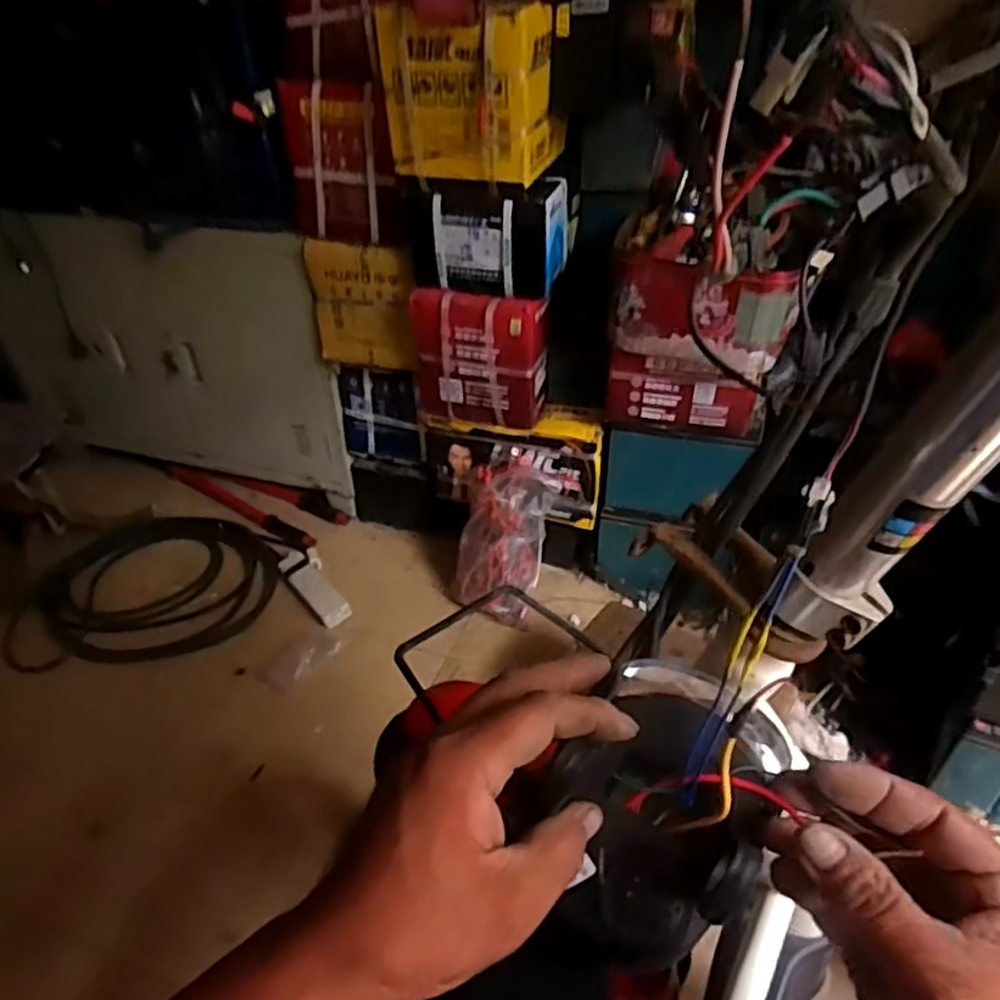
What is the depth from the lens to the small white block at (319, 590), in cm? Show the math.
Edges: (288, 554), (339, 625)
Real size across the view ≈ 15.9 cm
Apparent size = sqrt((339 - 288)^2 + (625 - 554)^2) = 87 px
Focal length ≈ 730 px
Distance = focal length * real size / apparent size = 730 * 15.9 / 87 = 133.4 cm
